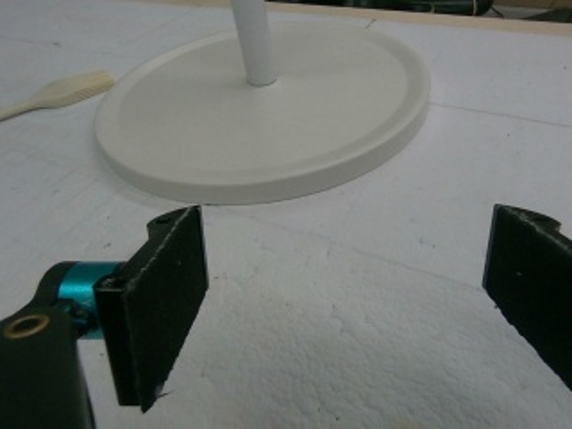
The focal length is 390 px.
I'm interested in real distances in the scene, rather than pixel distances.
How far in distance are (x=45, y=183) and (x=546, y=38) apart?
1.137 ft

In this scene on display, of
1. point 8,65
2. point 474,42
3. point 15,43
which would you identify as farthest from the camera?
point 15,43

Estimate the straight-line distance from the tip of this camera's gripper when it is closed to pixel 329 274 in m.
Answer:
0.040

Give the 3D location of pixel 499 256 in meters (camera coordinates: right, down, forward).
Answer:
(0.052, 0.010, 0.091)

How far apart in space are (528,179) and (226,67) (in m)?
0.201

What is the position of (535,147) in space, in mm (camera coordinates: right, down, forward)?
(125, -34, 187)

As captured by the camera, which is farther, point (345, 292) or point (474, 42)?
point (474, 42)

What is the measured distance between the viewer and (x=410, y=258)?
149mm

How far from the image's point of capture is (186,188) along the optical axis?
0.183 meters

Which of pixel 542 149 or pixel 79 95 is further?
pixel 79 95

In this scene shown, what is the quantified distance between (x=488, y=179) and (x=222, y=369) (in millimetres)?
141

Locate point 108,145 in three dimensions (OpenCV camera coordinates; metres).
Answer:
(-0.095, -0.037, 0.213)

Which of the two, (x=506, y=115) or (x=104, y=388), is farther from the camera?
(x=506, y=115)

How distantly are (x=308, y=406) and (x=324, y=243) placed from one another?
64 mm

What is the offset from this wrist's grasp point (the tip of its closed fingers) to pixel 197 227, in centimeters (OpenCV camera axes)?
(-3.6, -0.3, -1.4)

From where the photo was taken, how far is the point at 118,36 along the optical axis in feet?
1.246

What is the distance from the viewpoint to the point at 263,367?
125 mm

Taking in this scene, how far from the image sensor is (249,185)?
0.577ft

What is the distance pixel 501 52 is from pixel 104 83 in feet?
0.942

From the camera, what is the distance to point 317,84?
23.6cm

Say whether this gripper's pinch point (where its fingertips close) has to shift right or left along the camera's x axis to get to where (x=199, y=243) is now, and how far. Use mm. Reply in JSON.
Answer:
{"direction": "left", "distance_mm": 36}

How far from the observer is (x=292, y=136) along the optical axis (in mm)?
198

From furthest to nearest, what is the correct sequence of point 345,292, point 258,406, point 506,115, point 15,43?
1. point 15,43
2. point 506,115
3. point 345,292
4. point 258,406

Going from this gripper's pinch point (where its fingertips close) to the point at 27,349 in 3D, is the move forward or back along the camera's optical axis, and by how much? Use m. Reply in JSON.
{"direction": "back", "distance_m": 0.058}

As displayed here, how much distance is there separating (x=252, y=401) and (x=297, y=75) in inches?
7.68

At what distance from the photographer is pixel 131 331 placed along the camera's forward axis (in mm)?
65

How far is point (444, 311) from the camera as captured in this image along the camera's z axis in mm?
130
